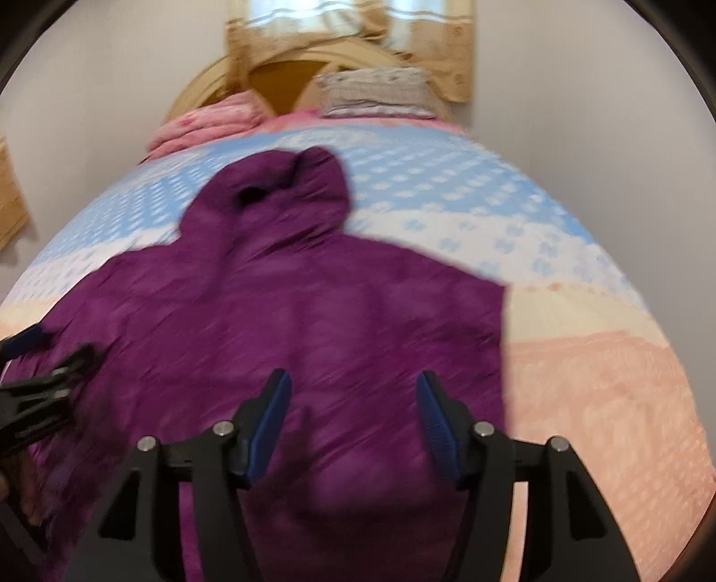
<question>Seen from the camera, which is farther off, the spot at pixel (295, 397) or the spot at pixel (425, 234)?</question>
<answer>the spot at pixel (425, 234)</answer>
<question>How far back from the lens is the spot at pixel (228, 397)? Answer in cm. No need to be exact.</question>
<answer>16 centimetres</answer>
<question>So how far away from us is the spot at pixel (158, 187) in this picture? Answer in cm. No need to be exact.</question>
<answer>57 centimetres</answer>
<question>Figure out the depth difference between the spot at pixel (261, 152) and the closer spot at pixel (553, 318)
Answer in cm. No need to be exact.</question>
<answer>17 centimetres</answer>
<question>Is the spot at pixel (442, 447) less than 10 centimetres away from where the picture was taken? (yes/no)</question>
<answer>yes</answer>
